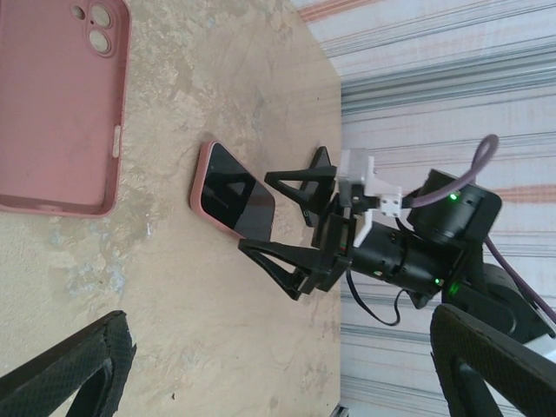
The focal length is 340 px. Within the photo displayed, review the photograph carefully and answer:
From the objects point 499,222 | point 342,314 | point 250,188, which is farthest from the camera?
point 342,314

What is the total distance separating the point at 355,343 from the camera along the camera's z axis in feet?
2.53

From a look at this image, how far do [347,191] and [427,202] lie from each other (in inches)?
2.50

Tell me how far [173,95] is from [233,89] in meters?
0.10

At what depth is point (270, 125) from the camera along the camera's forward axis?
17.67 inches

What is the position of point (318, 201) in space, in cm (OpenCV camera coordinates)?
(4.8, -0.6, 36.9)

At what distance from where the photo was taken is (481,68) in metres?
0.69

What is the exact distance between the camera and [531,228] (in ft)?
2.13

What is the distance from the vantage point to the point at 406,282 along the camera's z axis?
0.34 meters

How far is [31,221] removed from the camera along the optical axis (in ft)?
0.60

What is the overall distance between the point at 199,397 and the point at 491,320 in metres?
0.27

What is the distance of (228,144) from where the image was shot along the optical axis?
1.173 ft

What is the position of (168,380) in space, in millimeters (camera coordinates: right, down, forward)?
(-85, 140, 271)

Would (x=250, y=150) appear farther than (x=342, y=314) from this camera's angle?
No

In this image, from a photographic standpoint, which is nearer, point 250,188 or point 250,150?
point 250,188

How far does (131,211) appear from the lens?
24.3cm

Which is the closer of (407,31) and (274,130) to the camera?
(274,130)

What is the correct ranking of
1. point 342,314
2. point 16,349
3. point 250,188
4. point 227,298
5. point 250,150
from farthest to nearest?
point 342,314
point 250,150
point 250,188
point 227,298
point 16,349

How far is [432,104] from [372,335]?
1.745ft

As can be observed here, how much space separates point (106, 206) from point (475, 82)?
76.3 cm

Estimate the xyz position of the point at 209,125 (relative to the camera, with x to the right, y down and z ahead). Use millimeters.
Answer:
(-63, -79, 330)

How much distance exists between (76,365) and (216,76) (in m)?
0.32

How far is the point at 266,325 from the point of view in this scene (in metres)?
0.42
